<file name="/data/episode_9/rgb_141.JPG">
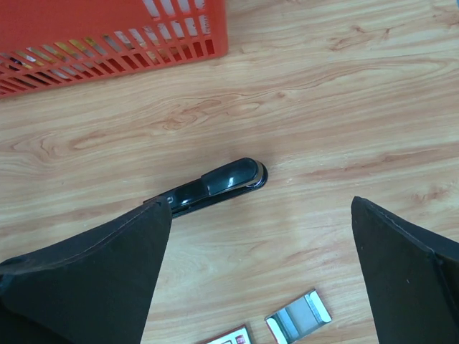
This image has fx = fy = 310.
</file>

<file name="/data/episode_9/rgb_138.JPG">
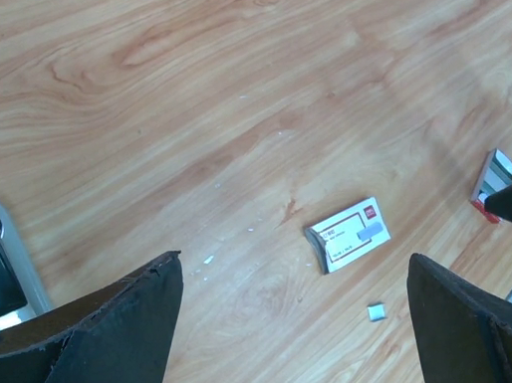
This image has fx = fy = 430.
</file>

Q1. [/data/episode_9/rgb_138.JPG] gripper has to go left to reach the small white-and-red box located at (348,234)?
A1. no

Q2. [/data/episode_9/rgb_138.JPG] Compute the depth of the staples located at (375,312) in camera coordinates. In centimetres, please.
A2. 35.5cm

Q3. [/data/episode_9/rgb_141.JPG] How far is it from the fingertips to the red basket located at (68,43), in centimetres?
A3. 29.8cm

